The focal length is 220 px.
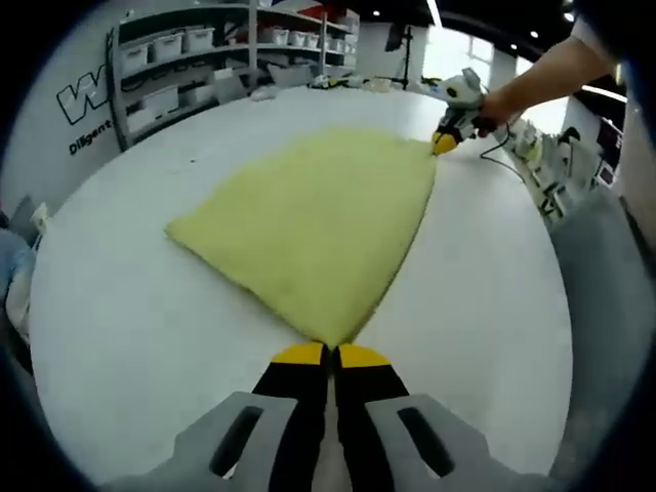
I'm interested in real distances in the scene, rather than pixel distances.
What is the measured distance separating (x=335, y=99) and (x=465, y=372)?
2.926 feet

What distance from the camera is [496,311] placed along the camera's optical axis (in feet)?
0.447

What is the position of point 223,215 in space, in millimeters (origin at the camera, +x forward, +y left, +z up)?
(191, 105, 29)

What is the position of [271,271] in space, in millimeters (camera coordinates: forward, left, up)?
(147, 43, -18)

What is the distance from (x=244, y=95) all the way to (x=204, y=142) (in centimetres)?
198.3

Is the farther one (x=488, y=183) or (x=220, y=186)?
(x=488, y=183)

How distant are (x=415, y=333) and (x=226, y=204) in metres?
0.208

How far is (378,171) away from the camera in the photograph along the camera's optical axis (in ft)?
0.862

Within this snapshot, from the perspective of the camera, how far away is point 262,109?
1.944 feet

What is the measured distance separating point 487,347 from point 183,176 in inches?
16.37

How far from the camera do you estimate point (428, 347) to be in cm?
12.1

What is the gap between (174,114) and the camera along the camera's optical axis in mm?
1272

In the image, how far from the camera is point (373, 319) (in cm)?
13.6

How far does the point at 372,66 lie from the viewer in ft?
12.329

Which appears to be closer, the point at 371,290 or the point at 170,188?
the point at 371,290

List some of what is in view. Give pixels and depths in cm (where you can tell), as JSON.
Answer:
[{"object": "yellow garment", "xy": [312, 221], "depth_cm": 18.6}, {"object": "round white table", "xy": [113, 308]}, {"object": "grey sheet", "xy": [605, 278]}]

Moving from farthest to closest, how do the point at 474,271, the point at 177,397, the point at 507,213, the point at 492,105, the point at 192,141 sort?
the point at 192,141, the point at 492,105, the point at 507,213, the point at 474,271, the point at 177,397

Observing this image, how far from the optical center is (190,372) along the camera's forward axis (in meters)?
0.100
